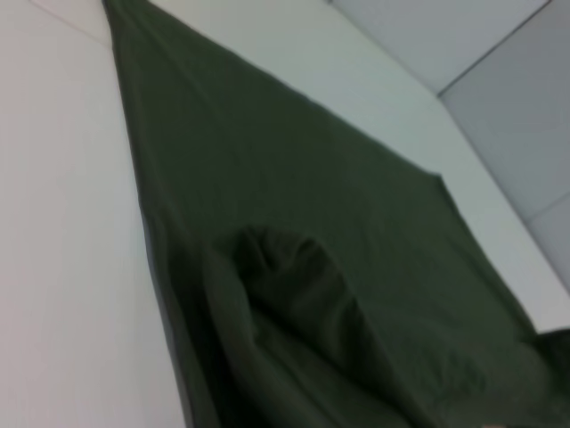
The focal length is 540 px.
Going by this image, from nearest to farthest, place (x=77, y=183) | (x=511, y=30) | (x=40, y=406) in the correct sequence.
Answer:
(x=40, y=406)
(x=77, y=183)
(x=511, y=30)

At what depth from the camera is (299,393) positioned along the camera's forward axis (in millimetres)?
264

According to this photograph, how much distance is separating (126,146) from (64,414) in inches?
6.28

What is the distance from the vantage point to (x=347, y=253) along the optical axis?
0.414 m

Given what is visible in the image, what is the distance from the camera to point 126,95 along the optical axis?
0.334 m

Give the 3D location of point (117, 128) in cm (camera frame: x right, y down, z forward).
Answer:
(-9.1, -5.0, 30.7)

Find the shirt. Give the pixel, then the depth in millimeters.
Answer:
(294,268), 295 millimeters

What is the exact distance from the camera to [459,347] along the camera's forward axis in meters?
0.453

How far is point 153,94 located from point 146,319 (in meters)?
0.177

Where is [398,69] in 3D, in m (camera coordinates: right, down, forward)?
(0.244, -0.301, 1.112)

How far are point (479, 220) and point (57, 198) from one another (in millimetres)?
689

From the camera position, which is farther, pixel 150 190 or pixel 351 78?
pixel 351 78

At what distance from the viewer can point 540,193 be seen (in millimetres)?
1027

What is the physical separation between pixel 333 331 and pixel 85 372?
144 mm

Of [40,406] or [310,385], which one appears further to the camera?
[310,385]

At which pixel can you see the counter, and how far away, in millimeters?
[62,268], 220 millimeters

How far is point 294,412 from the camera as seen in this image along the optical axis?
251mm

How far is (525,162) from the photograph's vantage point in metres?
1.063

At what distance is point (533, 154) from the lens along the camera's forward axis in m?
1.056
